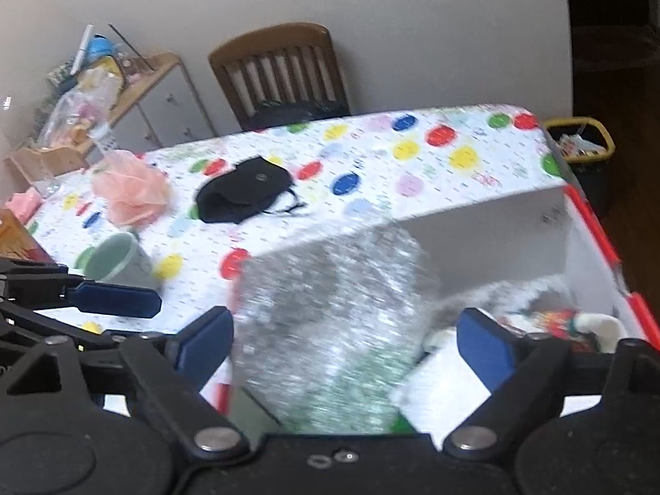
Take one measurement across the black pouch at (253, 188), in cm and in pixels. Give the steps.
Physical span ≈ 13.5 cm
Endpoints: (196, 202), (291, 180)
Apparent span = √((291 - 196)² + (202 - 180)²) = 98 px
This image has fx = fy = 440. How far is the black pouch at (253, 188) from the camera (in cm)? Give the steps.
Distance = focal length × physical span / apparent span = 440 × 13.5 / 98 = 60.6 cm
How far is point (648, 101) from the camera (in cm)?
167.7
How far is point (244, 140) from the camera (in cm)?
72.7
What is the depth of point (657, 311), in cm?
96.9
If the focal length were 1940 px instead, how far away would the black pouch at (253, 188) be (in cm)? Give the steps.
Distance = focal length × physical span / apparent span = 1940 × 13.5 / 98 = 267.2 cm
